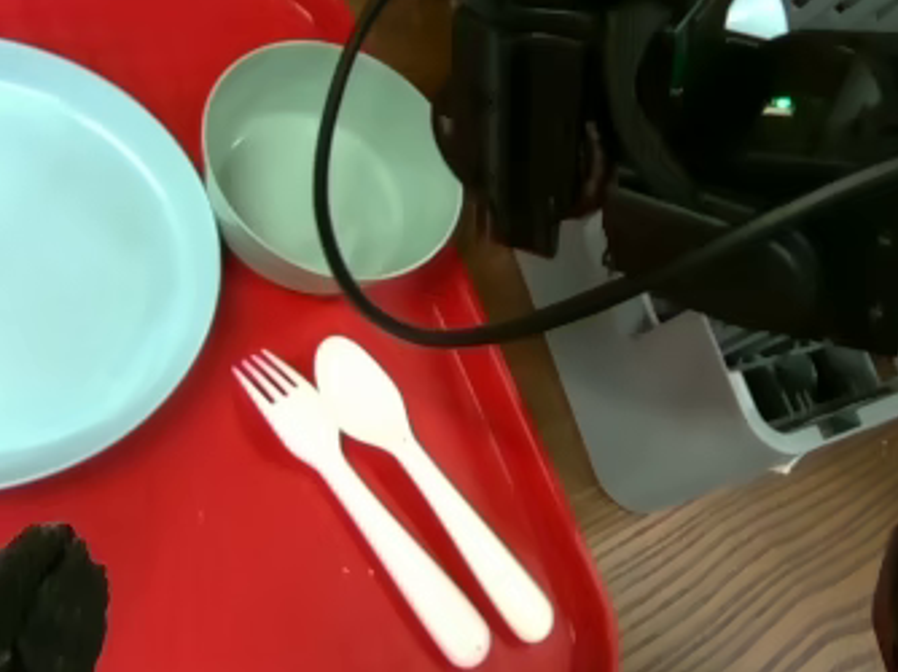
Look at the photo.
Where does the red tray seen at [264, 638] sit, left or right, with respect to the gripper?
Looks like left.
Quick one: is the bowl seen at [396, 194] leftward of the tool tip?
yes
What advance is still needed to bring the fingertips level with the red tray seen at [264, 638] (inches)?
Roughly 6 in ahead of the tips.
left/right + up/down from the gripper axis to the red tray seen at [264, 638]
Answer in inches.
Move 3 in left and 8 in down.
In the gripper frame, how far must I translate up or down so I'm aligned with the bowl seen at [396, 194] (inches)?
It's 4 in down in the gripper's frame.
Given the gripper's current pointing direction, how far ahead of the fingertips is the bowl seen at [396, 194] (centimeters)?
Around 33 cm forward.
